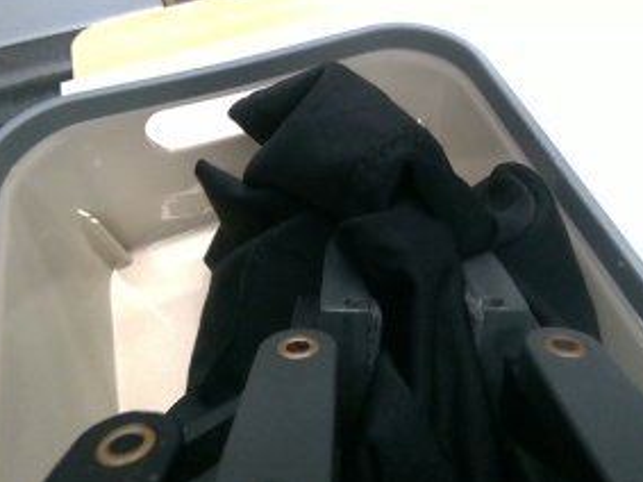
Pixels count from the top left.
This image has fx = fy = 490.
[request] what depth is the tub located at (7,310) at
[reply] I'd say 16.2 cm.
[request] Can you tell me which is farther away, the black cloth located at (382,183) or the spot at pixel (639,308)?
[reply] The spot at pixel (639,308) lies farther out.
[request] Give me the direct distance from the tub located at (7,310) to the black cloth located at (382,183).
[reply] Roughly 13.4 cm.
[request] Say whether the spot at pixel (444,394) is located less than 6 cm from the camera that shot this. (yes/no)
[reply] No
